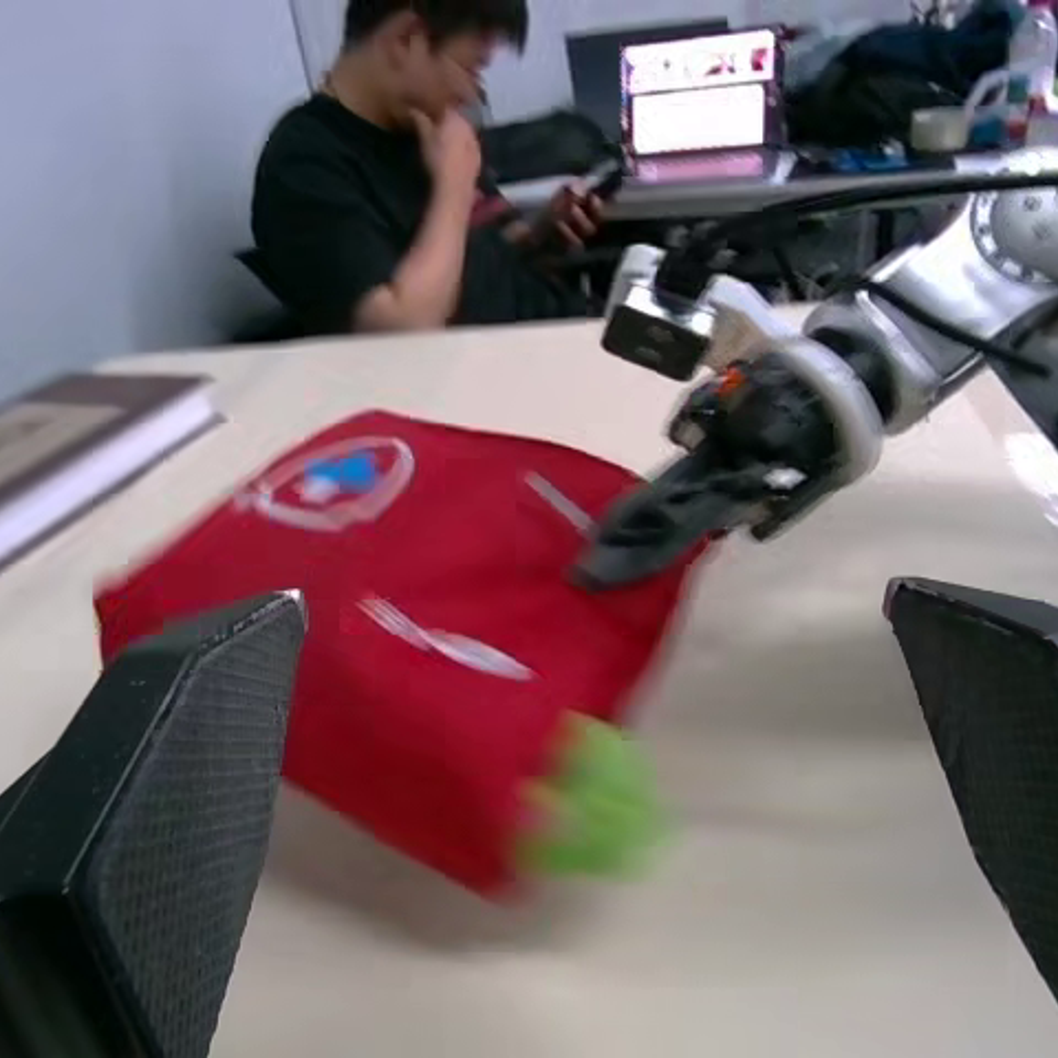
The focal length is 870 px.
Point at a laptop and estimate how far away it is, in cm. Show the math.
Location: (704, 100)
Endpoints: (621, 109), (782, 103)
Size in the image = sqrt((782 - 621)^2 + (109 - 103)^2) = 161 px
Real size: about 25.0 cm
Depth = focal length * real size / size in the image = 870 * 25.0 / 161 = 135.1 cm
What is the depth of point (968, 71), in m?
1.244
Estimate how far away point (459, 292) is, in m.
1.020
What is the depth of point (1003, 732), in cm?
8.0
